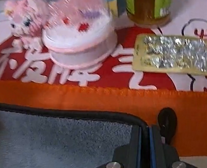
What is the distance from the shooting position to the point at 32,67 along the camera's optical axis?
0.871ft

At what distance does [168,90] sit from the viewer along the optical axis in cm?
20.5

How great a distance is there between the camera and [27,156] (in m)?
0.17

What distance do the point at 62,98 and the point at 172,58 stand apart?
0.15 metres

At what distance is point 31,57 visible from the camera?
279 millimetres

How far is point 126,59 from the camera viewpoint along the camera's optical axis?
0.801ft

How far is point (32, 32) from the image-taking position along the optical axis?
0.884 feet

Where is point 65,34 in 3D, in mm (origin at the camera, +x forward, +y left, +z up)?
(223, 50, 62)

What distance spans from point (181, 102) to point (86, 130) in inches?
4.29

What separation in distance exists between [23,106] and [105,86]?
0.11 meters

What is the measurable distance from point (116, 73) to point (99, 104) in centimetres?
4.9

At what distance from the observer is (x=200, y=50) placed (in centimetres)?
22.8

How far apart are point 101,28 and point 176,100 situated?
0.13m

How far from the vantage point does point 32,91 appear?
9.34 inches

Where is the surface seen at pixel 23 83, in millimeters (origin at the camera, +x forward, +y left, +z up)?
(249, 119, 1)

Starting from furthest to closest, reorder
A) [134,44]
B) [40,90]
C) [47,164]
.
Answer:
[134,44] → [40,90] → [47,164]

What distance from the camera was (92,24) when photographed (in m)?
0.22

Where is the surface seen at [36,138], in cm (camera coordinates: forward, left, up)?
(18.4, 7.6, -5.7)

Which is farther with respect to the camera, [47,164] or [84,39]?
[84,39]

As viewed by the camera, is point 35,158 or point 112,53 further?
point 112,53

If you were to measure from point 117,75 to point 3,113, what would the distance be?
15.9 centimetres

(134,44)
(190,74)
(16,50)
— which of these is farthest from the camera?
(16,50)

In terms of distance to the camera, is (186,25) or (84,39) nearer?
(84,39)
